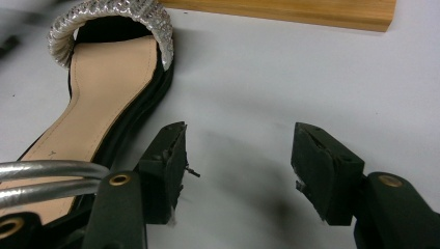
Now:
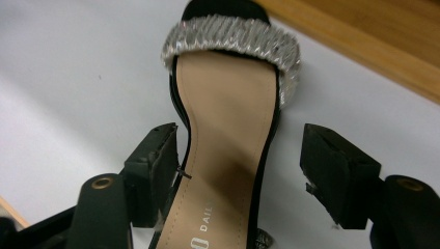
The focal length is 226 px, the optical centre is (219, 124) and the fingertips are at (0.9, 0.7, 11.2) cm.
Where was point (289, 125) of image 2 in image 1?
[181, 87]
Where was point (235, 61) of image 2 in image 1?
[123, 43]
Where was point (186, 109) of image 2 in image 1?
[72, 91]
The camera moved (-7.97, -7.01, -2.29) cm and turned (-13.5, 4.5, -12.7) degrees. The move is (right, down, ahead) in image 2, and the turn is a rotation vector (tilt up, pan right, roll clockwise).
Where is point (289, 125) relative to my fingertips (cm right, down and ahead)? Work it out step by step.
In image 1: (181, 87)
Lens distortion: small
Without the rotation = (181, 87) rotated by (13.5, -4.5, 12.7) degrees = (175, 18)
Disparity in x = 175 - 289 = -114 px
Pixels from centre = 175 - 219 = -44 px
Depth = (focal length · move right - pixels from centre · move ahead) / disparity = (226 · (-7.97) - (-44) · (-2.29)) / (-114) = (-1801.22 - 100.76) / (-114) = -1901.98 / (-114) = 16.7 cm
Right of the camera = (x - centre x) · depth / focal length = (289 - 219) · 16.7 / 226 = 5.2 cm
Down from the camera = (y - centre y) · depth / focal length = (125 - 124) · 16.7 / 226 = 0.1 cm
From the fingertips = (right, down, depth) - fingertips = (5.2, 0.1, 16.7) - (0.9, 0.7, 11.2) = (4.3, -0.6, 5.5) cm
Between the fingers? no
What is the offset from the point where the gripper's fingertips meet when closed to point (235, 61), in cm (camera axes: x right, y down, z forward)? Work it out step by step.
In image 1: (123, 43)
Lens distortion: small
Without the rotation = (123, 43) rotated by (13.5, -4.5, 12.7) degrees = (117, -55)
Disparity in x = 117 - 235 = -118 px
Pixels from centre = 117 - 219 = -102 px
Depth = (focal length · move right - pixels from centre · move ahead) / disparity = (226 · (-7.97) - (-102) · (-2.29)) / (-118) = (-1801.22 - 233.58) / (-118) = -2034.8 / (-118) = 17.2 cm
Right of the camera = (x - centre x) · depth / focal length = (235 - 219) · 17.2 / 226 = 1.2 cm
Down from the camera = (y - centre y) · depth / focal length = (61 - 124) · 17.2 / 226 = -4.8 cm
From the fingertips = (right, down, depth) - fingertips = (1.2, -4.8, 17.2) - (0.9, 0.7, 11.2) = (0.3, -5.5, 6.0) cm
Between the fingers? no
